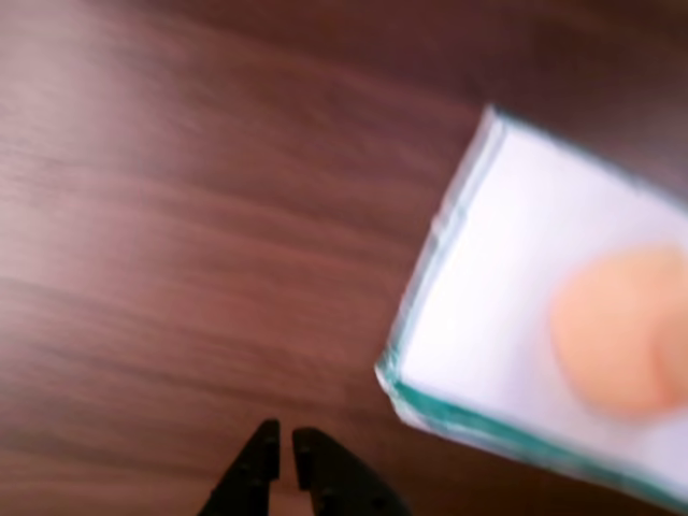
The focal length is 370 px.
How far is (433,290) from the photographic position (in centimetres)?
24.3

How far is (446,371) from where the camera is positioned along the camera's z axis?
0.803 ft

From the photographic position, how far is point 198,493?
23.1cm

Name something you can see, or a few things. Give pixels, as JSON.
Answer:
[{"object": "sheet", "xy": [505, 323]}]

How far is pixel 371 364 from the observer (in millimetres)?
240

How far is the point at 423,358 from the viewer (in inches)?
9.56

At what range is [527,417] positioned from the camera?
0.251m

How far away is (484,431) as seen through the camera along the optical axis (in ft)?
0.816

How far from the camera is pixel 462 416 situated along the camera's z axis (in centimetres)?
24.7
